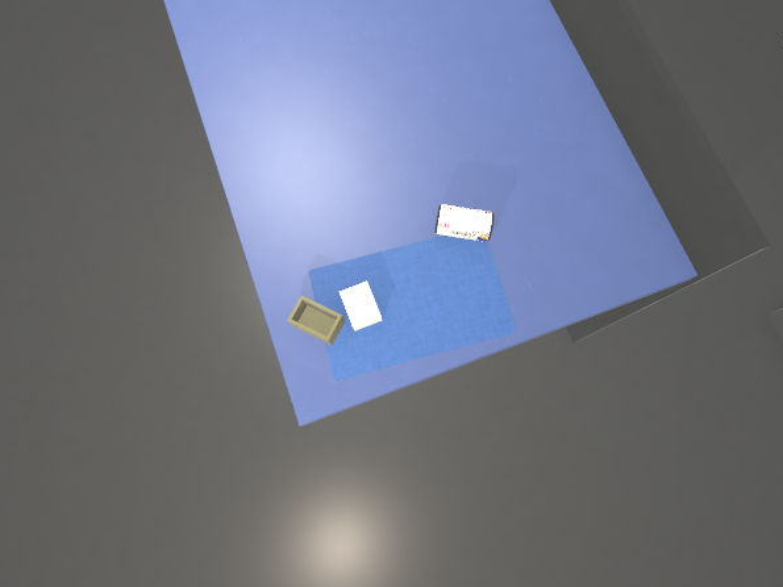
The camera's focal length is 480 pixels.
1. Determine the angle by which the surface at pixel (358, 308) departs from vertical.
90 deg
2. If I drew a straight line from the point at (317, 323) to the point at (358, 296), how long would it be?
11.0 cm
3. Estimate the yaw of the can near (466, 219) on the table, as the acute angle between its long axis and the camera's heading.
75 deg
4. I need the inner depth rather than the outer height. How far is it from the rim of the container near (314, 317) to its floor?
5.1 cm
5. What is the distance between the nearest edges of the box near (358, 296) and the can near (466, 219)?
18.8 cm
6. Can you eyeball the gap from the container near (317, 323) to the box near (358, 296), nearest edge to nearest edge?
1.1 cm
